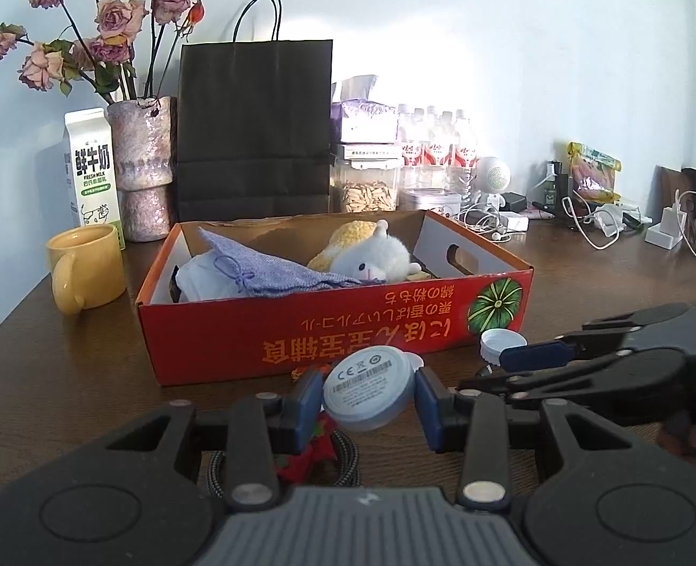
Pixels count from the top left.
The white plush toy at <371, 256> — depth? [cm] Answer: Approx. 33.2 centimeters.
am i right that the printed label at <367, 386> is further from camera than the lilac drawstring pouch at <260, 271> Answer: No.
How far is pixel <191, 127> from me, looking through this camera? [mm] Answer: Approx. 568 millimeters.
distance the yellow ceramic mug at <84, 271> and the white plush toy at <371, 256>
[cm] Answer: Approx. 31.2 centimeters.
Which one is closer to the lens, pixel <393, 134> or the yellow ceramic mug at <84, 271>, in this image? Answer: The yellow ceramic mug at <84, 271>.
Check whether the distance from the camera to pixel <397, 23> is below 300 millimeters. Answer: No.
